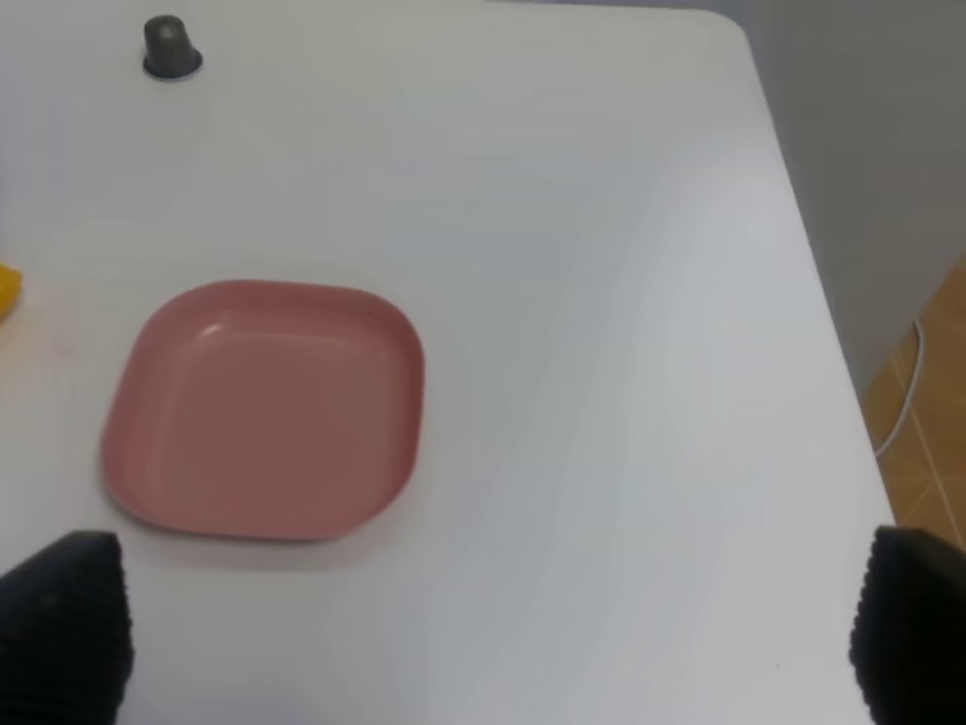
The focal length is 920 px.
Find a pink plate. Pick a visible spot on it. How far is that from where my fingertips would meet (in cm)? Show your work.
Where the fingertips would meet: pixel (505, 592), depth ≈ 12.0 cm
Pink plate: pixel (266, 407), depth ≈ 42.9 cm
Forward = object depth - fingertip depth = 42.9 - 12.0 = 30.9 cm
Right of the fingertips ≈ -10.5 cm
Down from the fingertips ≈ -1.0 cm
Distance = sqrt(forward^2 + right^2 + down^2) = sqrt(30.9^2 + (-10.5)^2 + (-1.0)^2) = 32.7 cm
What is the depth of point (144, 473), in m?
0.402
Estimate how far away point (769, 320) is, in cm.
48.4
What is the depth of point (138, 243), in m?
0.484
